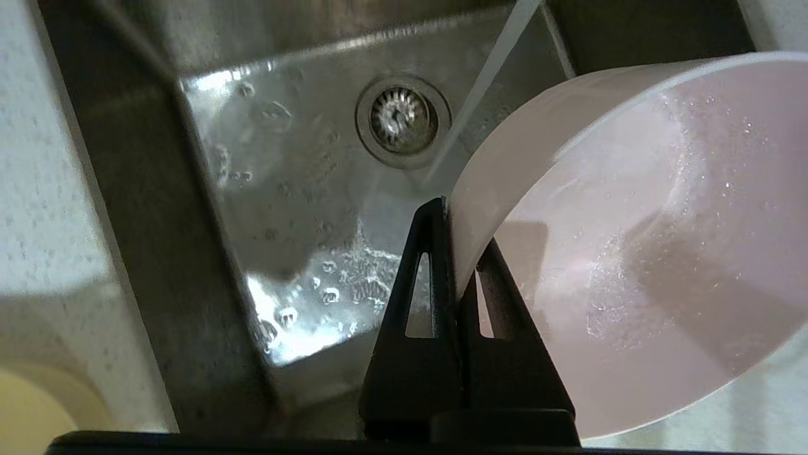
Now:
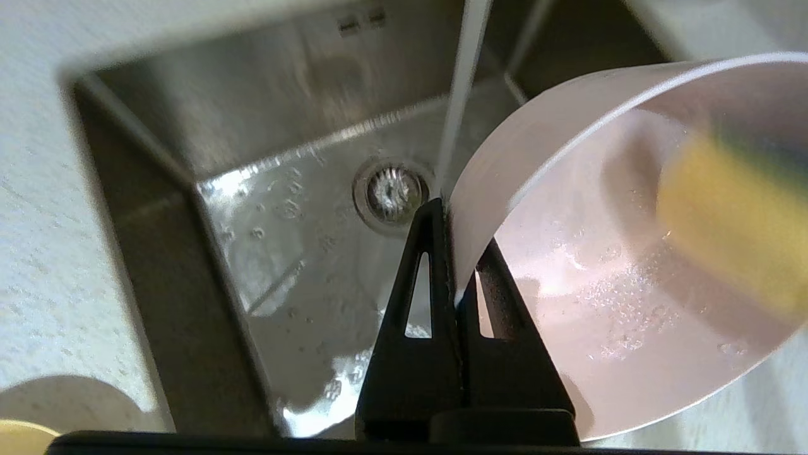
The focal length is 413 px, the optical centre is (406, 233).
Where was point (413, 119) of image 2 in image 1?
[431, 35]
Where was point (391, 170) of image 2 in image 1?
[399, 92]
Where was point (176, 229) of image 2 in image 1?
[155, 134]
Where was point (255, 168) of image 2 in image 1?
[248, 70]
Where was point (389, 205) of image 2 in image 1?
[392, 129]
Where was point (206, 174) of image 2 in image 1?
[191, 70]
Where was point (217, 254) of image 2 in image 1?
[201, 165]
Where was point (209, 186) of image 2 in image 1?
[194, 84]
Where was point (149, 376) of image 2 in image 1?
[128, 311]
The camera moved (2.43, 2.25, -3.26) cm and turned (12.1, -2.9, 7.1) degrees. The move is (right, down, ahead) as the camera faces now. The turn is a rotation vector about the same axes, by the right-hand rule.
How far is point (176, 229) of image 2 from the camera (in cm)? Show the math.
Match in image 1: (155, 134)
Lens distortion: small
Without the rotation = (155, 134) rotated by (-12.1, 2.9, -7.1) degrees = (183, 253)
Disparity in y = 253 − 229 = 24 px
Pixels from centre = 253 − 233 = 20 px
Depth = (focal length × move down − pixels from centre × move ahead) ÷ disparity = (413 × 2.25 − 20 × (-3.26)) ÷ 24 = (929.25 − (-65.2)) ÷ 24 = 994.45 ÷ 24 = 41.4 cm
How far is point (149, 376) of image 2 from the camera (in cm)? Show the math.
Match in image 1: (128, 311)
Lens distortion: small
Without the rotation = (128, 311) rotated by (-12.1, 2.9, -7.1) degrees = (156, 437)
Disparity in y = 437 − 376 = 61 px
Pixels from centre = 437 − 233 = 204 px
Depth = (focal length × move down − pixels from centre × move ahead) ÷ disparity = (413 × 2.25 − 204 × (-3.26)) ÷ 61 = (929.25 − (-665.04)) ÷ 61 = 1594.29 ÷ 61 = 26.1 cm
